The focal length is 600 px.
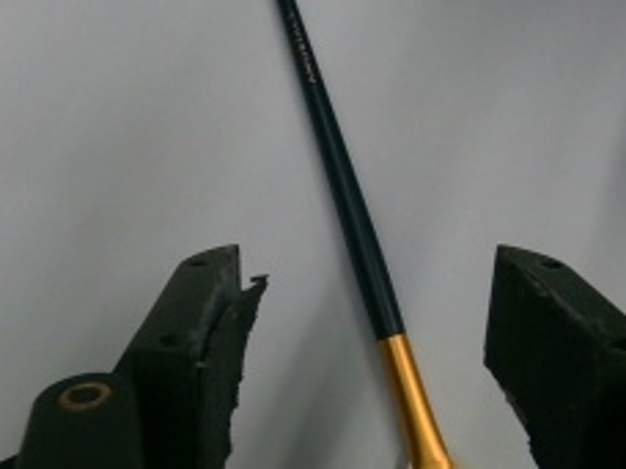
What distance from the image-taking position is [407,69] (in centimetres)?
17.2

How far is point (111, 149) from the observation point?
0.511ft

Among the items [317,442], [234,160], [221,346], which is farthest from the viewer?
[234,160]

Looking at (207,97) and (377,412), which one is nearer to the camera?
(377,412)

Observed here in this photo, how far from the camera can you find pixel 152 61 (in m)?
0.165

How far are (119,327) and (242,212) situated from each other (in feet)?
0.137

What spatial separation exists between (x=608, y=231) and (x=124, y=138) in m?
0.132

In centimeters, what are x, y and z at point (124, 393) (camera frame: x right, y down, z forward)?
(-2.2, 1.8, 6.8)

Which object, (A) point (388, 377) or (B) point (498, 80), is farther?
(B) point (498, 80)

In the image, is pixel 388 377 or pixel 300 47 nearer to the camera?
pixel 388 377

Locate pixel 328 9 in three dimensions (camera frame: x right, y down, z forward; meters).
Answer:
(0.004, -0.066, 0.175)

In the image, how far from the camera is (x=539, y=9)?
0.183 m

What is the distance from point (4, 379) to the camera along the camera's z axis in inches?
5.36

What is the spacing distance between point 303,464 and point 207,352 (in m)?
0.072

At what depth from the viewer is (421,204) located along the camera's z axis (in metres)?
0.159

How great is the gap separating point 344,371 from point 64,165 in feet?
0.291

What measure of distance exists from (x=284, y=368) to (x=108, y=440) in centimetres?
8.4

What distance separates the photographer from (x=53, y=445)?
5.9cm

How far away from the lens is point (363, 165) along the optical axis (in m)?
0.161

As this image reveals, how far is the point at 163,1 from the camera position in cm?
17.1

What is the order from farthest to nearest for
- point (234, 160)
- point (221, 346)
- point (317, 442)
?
point (234, 160) → point (317, 442) → point (221, 346)

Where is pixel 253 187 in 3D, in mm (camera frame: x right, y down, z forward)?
(-15, -12, 156)
